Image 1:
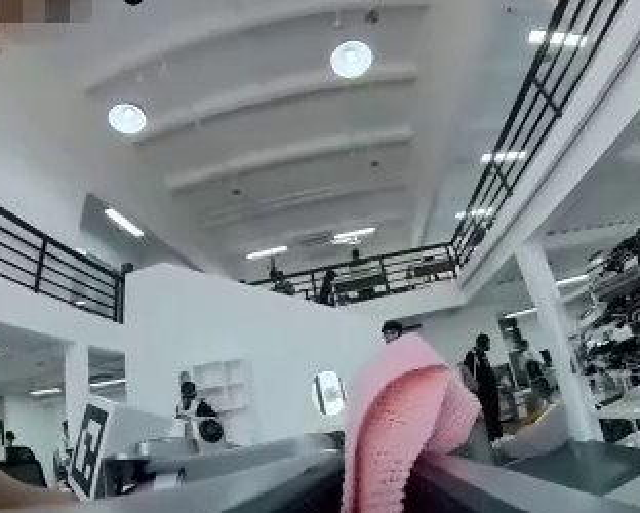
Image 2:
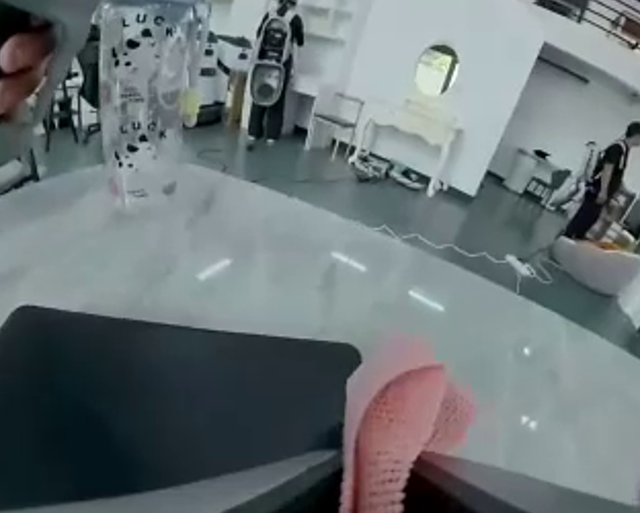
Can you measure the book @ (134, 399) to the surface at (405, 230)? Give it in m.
Roughly 2.38 m in a straight line.
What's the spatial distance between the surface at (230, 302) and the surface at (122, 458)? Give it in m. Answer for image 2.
~0.13 m
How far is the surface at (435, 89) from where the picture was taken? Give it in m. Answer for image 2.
The surface at (435, 89) sits about 3.10 m away.
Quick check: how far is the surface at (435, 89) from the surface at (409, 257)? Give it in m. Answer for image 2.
3.53 m or so.
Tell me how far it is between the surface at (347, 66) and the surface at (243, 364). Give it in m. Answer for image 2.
About 4.01 m apart.
